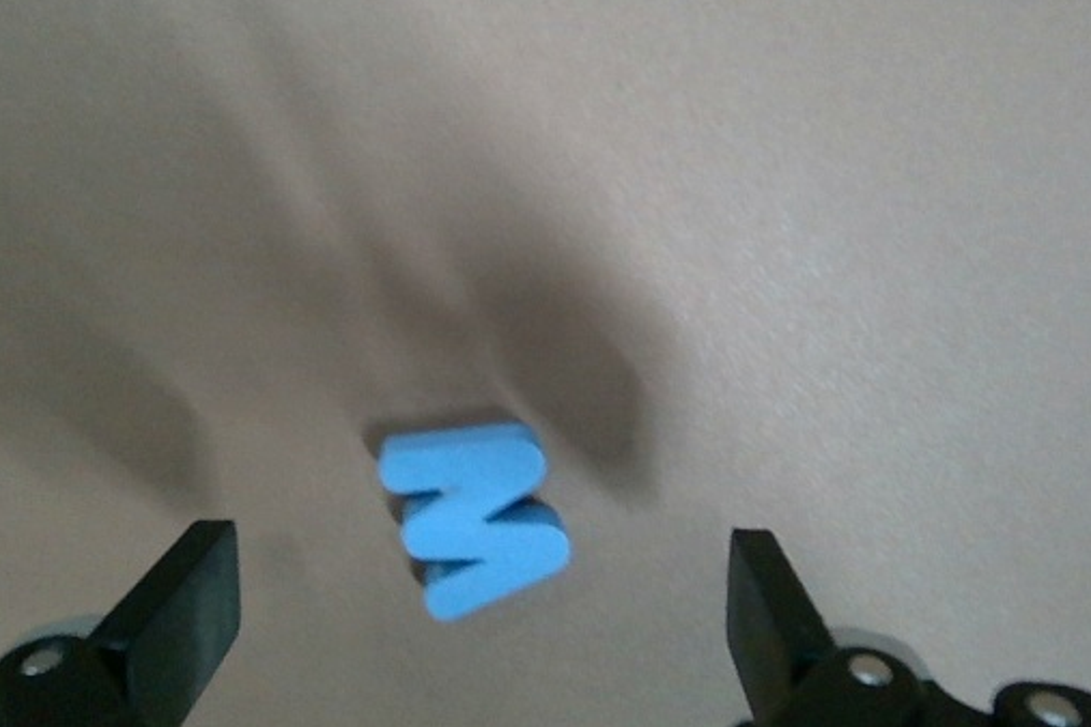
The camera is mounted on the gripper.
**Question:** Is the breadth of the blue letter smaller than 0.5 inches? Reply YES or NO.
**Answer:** NO

